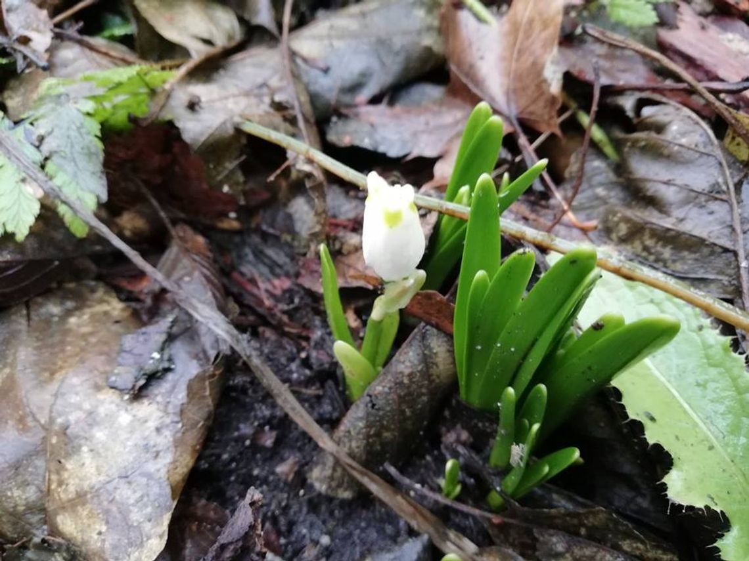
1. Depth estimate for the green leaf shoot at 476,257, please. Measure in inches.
6 in
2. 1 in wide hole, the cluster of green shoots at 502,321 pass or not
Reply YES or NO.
NO
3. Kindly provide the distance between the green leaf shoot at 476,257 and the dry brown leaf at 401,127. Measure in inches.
3 in
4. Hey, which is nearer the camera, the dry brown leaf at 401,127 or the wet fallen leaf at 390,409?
the wet fallen leaf
